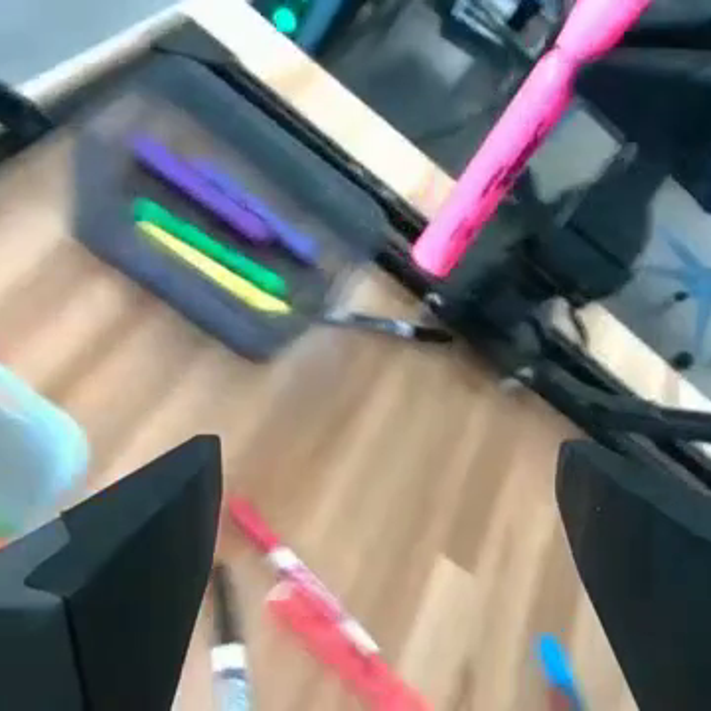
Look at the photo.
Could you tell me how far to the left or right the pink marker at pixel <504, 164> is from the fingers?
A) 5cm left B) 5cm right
B
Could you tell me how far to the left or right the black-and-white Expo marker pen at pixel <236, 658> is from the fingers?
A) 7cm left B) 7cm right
A
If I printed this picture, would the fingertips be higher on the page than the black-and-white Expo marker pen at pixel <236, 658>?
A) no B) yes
B
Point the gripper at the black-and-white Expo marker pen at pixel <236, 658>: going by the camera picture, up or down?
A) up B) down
B
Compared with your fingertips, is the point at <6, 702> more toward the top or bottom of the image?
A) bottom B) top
A
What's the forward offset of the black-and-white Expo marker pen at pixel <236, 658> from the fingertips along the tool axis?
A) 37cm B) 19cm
B
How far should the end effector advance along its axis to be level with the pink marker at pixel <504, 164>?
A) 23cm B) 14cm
B
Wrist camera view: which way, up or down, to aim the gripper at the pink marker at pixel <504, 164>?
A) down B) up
B
